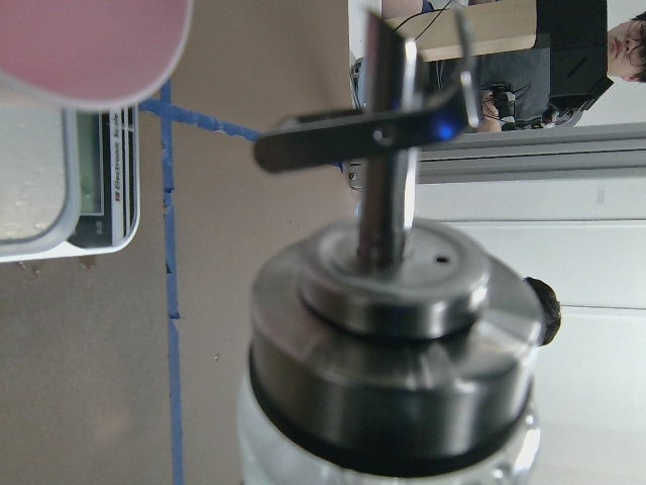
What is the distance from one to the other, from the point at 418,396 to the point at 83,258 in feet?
0.584

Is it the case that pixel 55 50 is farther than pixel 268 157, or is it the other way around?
pixel 268 157

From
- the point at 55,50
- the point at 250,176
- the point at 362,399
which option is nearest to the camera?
the point at 55,50

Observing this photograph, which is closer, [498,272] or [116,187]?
[498,272]

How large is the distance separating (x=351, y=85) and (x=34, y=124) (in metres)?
0.563

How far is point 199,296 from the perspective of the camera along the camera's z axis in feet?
1.049

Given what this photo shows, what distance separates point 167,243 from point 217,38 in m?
0.161

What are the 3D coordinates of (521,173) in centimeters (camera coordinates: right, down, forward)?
(23.8, -8.2, 56.4)

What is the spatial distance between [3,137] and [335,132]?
110mm

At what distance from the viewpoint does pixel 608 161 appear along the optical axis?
1.740 ft

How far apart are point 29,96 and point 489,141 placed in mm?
565

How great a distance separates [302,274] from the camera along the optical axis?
0.505 feet

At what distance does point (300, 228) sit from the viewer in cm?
49.0

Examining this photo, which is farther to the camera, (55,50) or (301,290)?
(301,290)

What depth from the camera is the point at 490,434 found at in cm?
14.3

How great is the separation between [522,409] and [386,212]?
0.260 ft

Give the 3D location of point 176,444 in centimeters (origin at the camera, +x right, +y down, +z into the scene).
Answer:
(-9.4, 12.9, 29.6)

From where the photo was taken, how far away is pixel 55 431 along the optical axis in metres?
0.213

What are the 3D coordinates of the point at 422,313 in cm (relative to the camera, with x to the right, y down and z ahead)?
(2.9, 2.1, 13.6)

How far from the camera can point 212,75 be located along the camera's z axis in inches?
13.24

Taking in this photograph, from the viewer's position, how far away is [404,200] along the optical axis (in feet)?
0.483

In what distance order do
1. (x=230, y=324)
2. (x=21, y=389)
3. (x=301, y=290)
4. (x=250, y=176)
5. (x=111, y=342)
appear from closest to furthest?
(x=301, y=290)
(x=21, y=389)
(x=111, y=342)
(x=230, y=324)
(x=250, y=176)

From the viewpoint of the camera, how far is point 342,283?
0.142m
